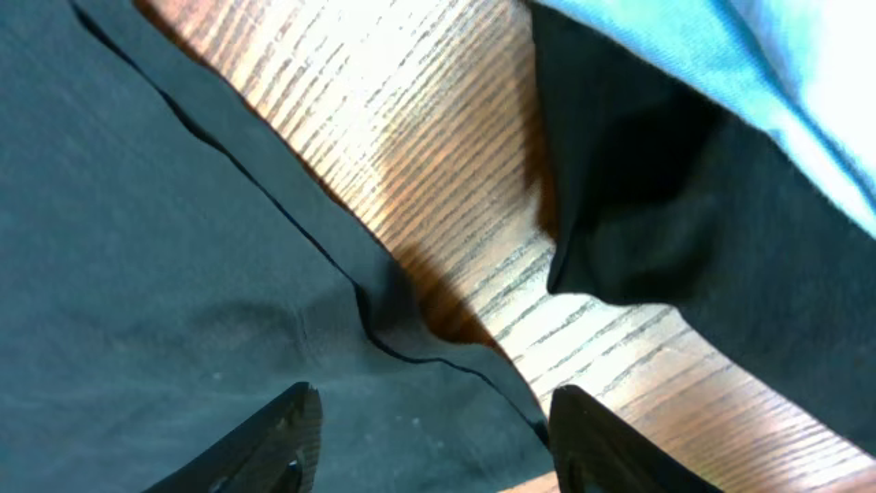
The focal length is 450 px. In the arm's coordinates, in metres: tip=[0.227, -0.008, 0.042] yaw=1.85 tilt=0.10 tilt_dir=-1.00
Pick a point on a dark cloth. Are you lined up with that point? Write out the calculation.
Dark cloth: at (701, 230)
Where the gripper would land: (450, 283)
Gap right in the picture ≈ 0.057 m
Gap up in the picture ≈ 0.033 m
Picture right, in the arm's axes = (cos(yaw), sin(yaw)) = (cos(1.85), sin(1.85)) = (-0.276, 0.961)
Picture up, in the arm's axes = (-sin(yaw), cos(yaw)) = (-0.961, -0.276)
Move = gap right · picture right + gap up · picture up = 0.057 · (-0.276, 0.961) + 0.033 · (-0.961, -0.276) = (-0.047, 0.046) m
New position = tip + move = (0.227, -0.008) + (-0.047, 0.046) = (0.180, 0.038) m
Length of the move = √((-0.047)² + 0.046²) = 0.066 m
Lined up (within 0.02 m)? 0.066 ≥ 0.02, so no
